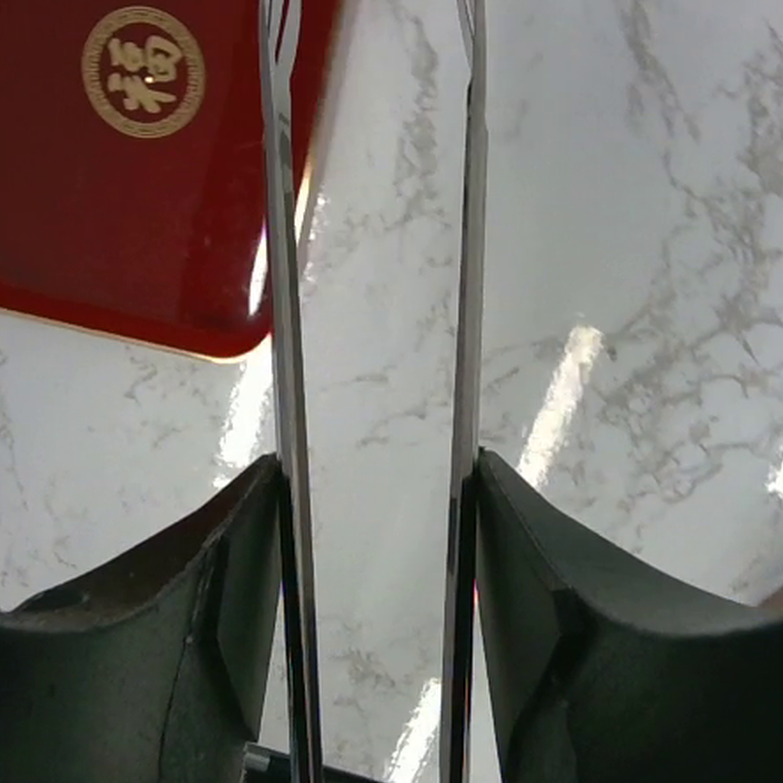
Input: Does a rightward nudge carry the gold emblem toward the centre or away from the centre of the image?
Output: toward the centre
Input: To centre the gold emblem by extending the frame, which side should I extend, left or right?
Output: left
